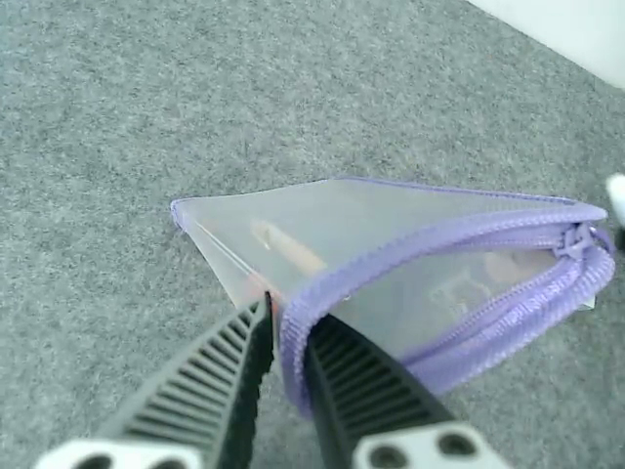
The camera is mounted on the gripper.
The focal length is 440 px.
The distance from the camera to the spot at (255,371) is 0.106 m.
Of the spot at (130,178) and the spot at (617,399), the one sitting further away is the spot at (617,399).
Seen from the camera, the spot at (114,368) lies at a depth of 0.255 m.
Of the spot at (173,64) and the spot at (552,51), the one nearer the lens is the spot at (173,64).
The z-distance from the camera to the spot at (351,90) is 0.369 m.
